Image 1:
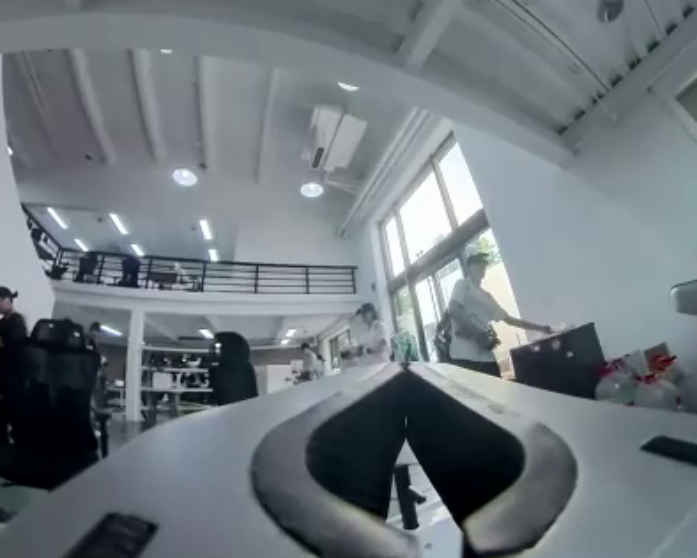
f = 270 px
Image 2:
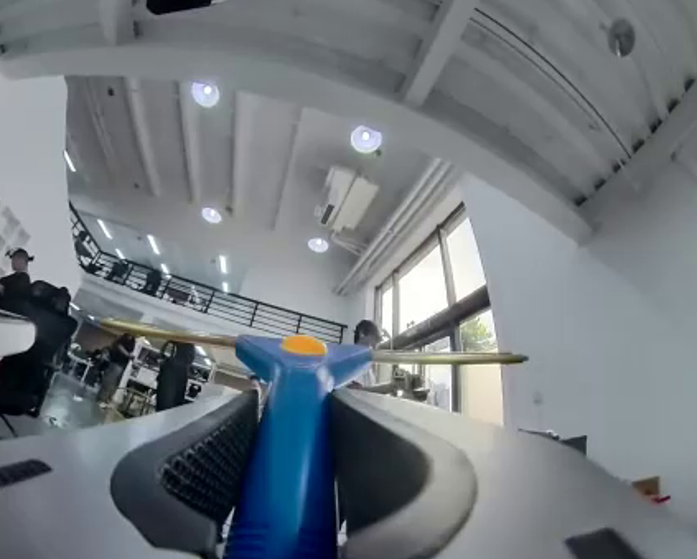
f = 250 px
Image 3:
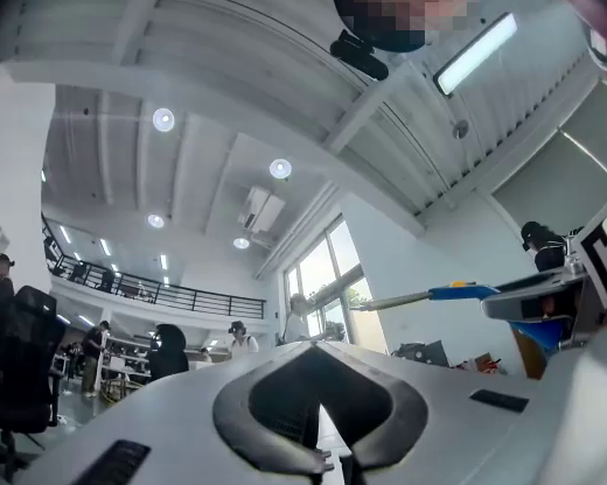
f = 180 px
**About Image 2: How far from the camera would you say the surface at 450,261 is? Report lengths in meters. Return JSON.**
{"result_m": 5.23}

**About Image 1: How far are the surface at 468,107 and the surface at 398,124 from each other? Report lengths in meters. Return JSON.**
{"result_m": 4.86}

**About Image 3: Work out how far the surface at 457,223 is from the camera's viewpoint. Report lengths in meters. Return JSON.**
{"result_m": 2.40}

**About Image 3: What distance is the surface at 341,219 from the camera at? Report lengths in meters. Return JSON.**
{"result_m": 5.80}

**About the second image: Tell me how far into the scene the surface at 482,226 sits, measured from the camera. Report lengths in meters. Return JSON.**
{"result_m": 3.91}

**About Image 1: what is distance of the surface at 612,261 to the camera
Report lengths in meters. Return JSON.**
{"result_m": 1.98}

